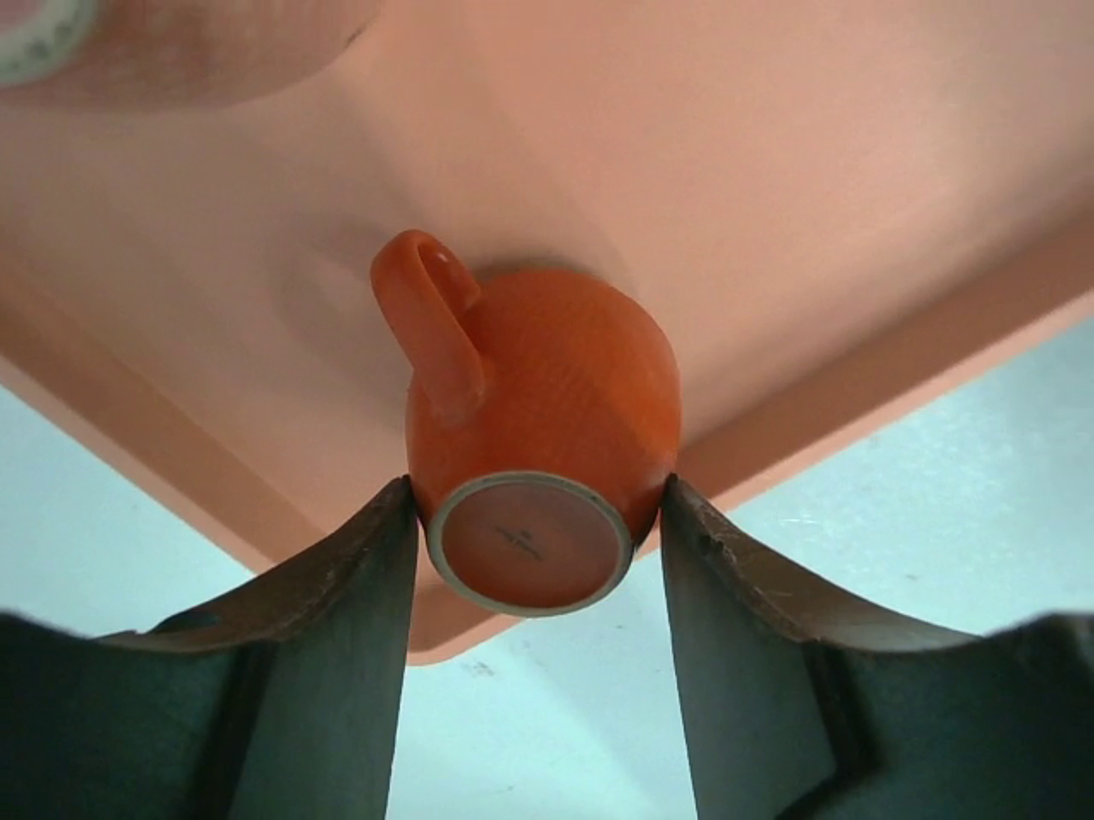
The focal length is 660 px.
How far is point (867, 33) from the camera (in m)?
0.137
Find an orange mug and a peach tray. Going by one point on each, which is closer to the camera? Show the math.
Orange mug: at (544, 397), depth ≈ 12.0 cm
Peach tray: at (838, 192), depth ≈ 15.5 cm
Comparison: 12.0 < 15.5
Answer: orange mug
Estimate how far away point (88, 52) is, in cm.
6.0
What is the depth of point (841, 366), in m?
0.177
